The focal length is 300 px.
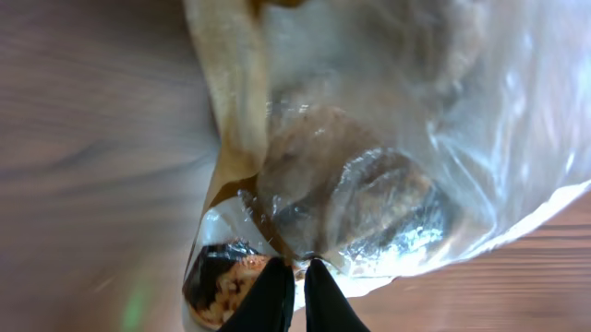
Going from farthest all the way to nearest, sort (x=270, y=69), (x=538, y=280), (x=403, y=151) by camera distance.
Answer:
1. (x=538, y=280)
2. (x=403, y=151)
3. (x=270, y=69)

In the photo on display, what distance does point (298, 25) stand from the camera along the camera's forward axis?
0.259 feet

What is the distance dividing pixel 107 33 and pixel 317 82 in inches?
2.25

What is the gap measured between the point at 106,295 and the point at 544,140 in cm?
21.9

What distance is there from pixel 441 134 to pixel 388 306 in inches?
5.77

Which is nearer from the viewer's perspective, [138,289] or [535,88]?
[535,88]

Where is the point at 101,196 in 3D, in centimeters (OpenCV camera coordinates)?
(-7.4, 1.1, 11.3)

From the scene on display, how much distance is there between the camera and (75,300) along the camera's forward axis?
16.3 centimetres

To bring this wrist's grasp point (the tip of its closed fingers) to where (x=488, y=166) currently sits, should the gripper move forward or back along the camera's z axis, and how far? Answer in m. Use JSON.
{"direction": "forward", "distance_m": 0.020}

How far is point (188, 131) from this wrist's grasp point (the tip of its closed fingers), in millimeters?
57

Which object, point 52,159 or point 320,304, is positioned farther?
point 52,159

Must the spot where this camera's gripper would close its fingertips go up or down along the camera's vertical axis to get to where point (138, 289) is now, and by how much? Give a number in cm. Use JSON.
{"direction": "down", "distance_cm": 3.2}

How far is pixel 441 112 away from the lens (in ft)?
0.327

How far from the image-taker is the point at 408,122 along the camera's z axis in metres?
0.101

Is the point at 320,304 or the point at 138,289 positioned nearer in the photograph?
the point at 320,304

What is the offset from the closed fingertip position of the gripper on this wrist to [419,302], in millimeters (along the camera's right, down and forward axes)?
(86, 60, 110)

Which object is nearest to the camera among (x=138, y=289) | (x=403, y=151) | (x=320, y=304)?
(x=320, y=304)

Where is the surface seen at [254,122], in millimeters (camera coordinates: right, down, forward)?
(-13, -14, 95)

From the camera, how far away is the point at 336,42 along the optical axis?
0.083 metres

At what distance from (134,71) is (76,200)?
63mm

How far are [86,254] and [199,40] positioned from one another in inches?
4.62

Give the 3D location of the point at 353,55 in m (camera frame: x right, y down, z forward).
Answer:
(0.016, -0.032, 0.086)

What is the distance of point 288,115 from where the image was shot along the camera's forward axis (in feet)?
0.313

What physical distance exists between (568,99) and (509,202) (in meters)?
0.049

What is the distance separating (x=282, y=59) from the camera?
8.5 cm

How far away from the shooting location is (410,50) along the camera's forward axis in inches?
3.37

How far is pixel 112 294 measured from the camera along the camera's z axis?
0.162 m
